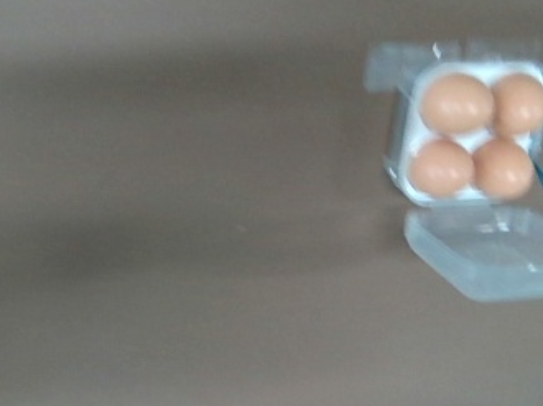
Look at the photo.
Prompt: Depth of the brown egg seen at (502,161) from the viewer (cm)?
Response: 42.7 cm.

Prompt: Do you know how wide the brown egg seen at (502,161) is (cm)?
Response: 3.7 cm.

